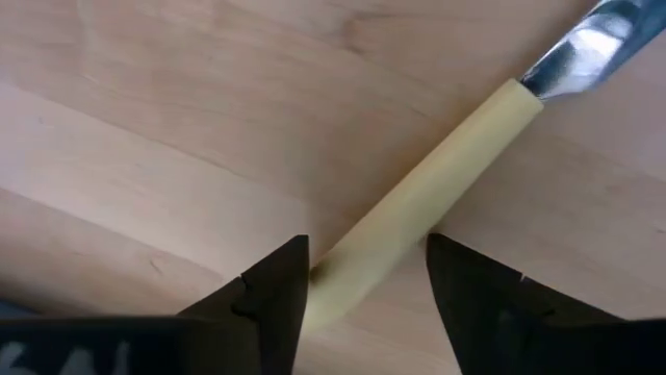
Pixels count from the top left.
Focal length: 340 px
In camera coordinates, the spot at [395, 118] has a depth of 8.8 centimeters.
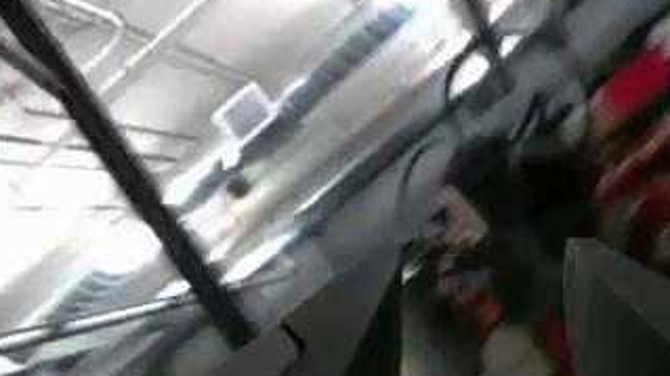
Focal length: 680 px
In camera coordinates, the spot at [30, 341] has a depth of 425.4 centimeters.
